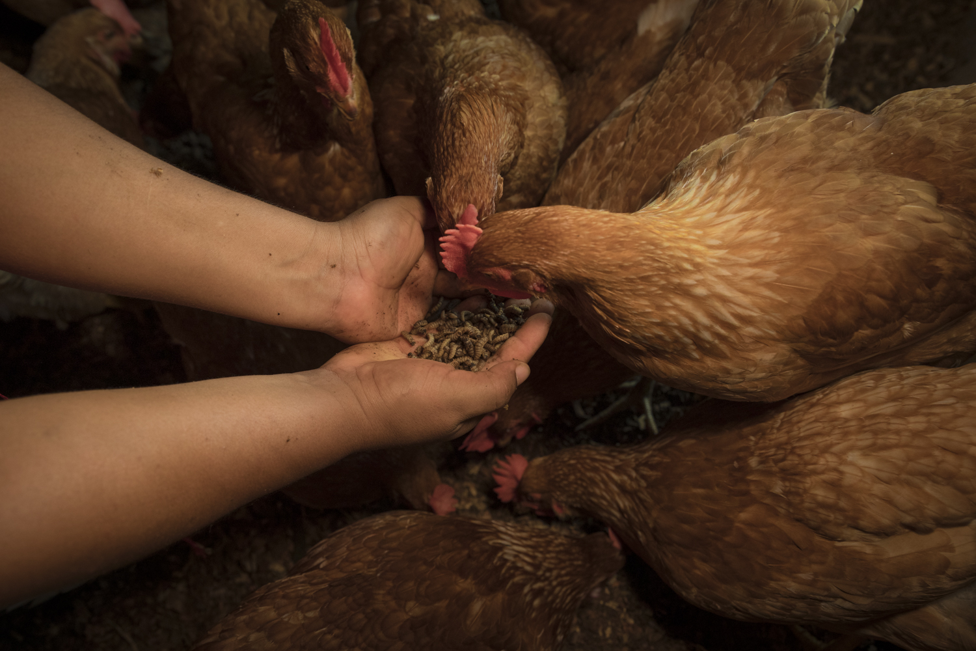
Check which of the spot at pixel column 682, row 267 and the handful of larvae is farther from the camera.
handful of larvae
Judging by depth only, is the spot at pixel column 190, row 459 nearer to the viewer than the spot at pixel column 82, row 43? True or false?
true
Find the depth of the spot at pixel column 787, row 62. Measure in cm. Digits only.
37.0
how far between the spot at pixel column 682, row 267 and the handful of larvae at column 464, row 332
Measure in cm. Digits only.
16.0
